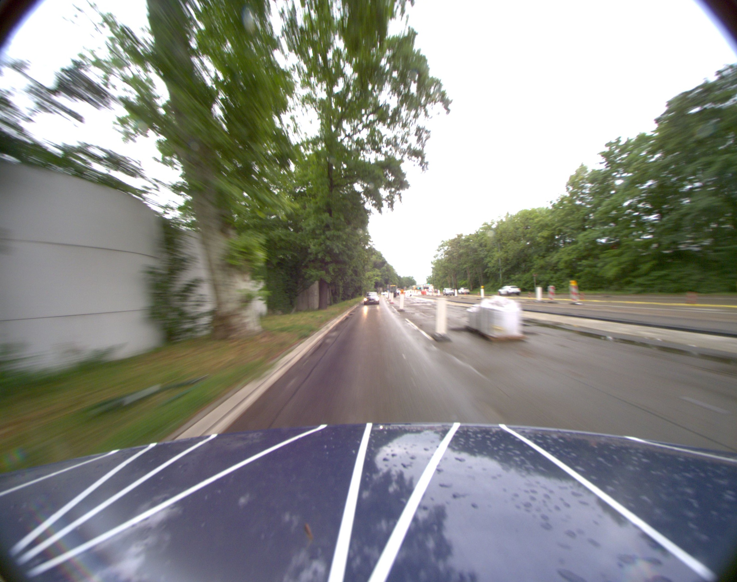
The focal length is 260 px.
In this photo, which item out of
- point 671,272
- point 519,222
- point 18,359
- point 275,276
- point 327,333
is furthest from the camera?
point 519,222

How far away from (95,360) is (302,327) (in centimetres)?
610

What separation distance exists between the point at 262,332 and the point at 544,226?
42705mm

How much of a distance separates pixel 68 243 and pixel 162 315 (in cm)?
251

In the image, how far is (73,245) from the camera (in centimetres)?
557

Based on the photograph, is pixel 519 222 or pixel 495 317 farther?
pixel 519 222

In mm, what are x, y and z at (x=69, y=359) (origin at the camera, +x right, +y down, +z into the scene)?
(-6335, 1377, 5452)

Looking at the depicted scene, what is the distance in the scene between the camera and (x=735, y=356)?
5.68m

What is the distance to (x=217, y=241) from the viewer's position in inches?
278

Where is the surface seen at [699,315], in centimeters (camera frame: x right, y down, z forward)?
(1356, 90, 1064)

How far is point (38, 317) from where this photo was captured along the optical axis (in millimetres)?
5124

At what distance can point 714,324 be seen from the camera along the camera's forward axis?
8678 mm

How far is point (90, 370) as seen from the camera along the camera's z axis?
5580 millimetres

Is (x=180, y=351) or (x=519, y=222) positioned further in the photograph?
(x=519, y=222)

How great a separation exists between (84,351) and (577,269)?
46960mm

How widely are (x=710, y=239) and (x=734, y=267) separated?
4.08 m

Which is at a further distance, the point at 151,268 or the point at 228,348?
the point at 151,268

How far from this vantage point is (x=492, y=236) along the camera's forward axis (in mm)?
44162

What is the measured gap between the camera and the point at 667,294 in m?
21.3

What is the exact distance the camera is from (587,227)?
35.6m

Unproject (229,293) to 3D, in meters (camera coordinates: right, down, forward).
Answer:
(-3.84, -0.01, 7.06)

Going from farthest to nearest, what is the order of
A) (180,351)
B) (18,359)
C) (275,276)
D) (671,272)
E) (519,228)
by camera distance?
1. (519,228)
2. (671,272)
3. (275,276)
4. (180,351)
5. (18,359)

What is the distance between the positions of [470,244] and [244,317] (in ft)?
187
